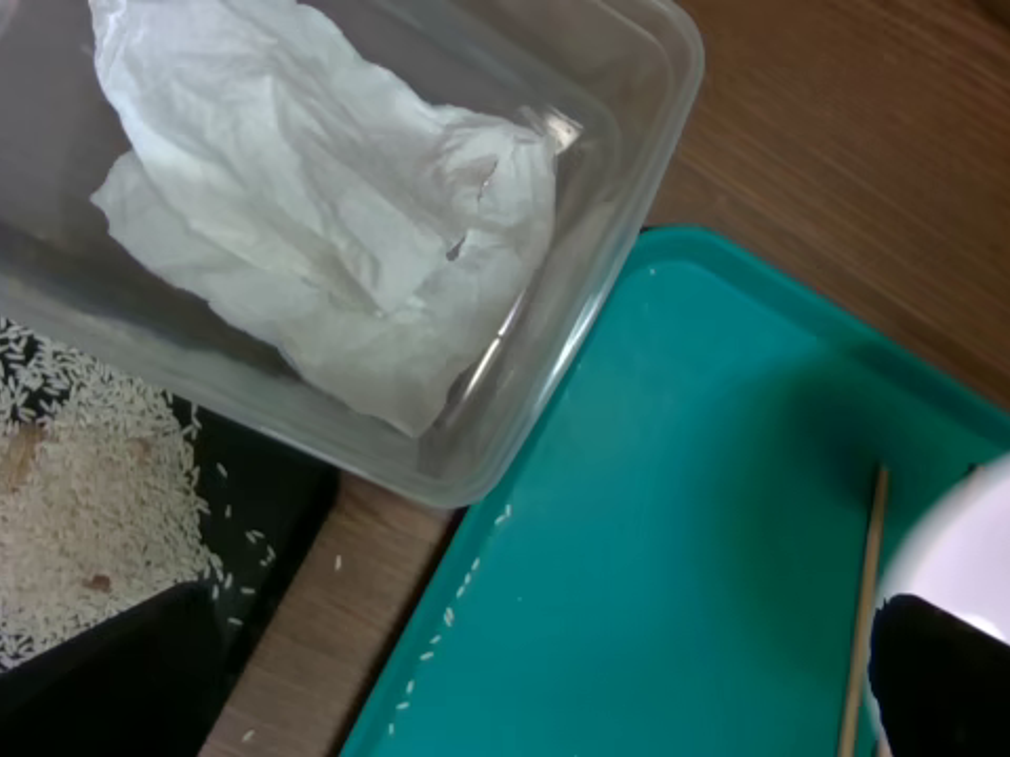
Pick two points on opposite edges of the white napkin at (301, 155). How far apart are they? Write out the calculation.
Physical span ≈ 12.0 cm
Edges: (216, 312), (357, 55)
Span in pixels = sqrt((357 - 216)^2 + (312 - 55)^2) = 293 px
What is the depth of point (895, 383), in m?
0.367
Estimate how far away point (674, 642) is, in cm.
34.9
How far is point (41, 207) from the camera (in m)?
0.281
